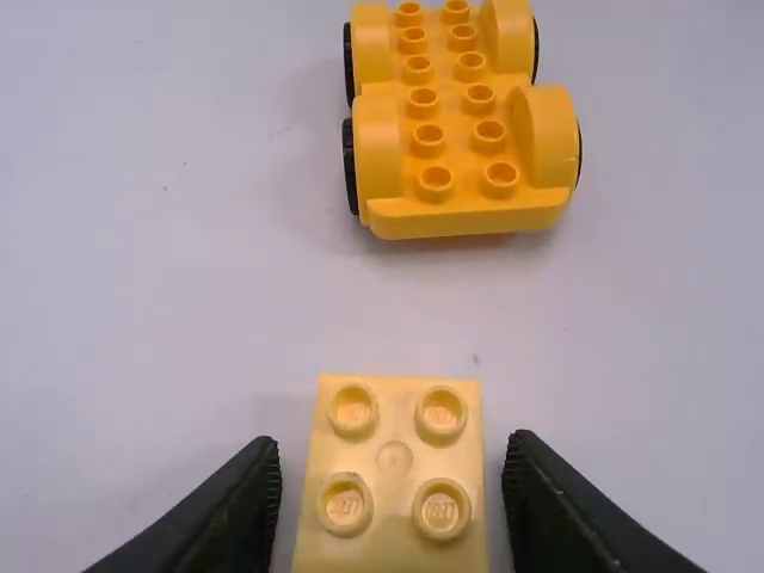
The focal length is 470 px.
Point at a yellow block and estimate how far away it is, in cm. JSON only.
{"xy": [394, 496], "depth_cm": 8.0}
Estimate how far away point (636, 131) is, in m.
0.155
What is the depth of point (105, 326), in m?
0.122
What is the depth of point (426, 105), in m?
0.128
